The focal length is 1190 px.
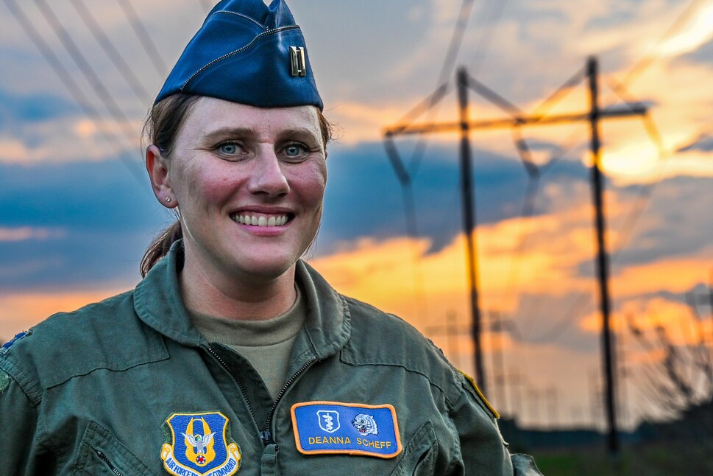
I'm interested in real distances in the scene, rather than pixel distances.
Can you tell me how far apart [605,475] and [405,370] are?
2096cm

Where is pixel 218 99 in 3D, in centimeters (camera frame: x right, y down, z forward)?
(-34, -35, 296)

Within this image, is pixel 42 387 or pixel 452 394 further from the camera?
pixel 452 394

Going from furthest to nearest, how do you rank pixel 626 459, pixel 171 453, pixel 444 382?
pixel 626 459, pixel 444 382, pixel 171 453

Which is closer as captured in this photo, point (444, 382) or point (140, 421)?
point (140, 421)

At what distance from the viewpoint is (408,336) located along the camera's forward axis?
331 cm

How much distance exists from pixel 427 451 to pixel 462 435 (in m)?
0.23

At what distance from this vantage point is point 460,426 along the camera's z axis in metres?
3.30

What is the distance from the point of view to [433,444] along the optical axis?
312cm

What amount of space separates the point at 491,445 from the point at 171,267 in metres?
1.03

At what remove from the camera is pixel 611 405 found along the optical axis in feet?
72.1

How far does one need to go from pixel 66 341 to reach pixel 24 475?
0.35 metres

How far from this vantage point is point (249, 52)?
3063 mm

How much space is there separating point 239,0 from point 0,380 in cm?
117

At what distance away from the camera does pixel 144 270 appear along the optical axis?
11.4 ft

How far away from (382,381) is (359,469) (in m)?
0.29

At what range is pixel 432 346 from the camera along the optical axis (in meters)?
3.40

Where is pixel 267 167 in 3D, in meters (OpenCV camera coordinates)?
(-0.21, -0.17, 2.85)

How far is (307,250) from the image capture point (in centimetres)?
314

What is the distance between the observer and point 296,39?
3.23 m

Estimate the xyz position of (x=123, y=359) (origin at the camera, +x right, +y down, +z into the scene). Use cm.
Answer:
(-57, 30, 288)

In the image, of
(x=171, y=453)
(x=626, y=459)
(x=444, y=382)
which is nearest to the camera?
(x=171, y=453)
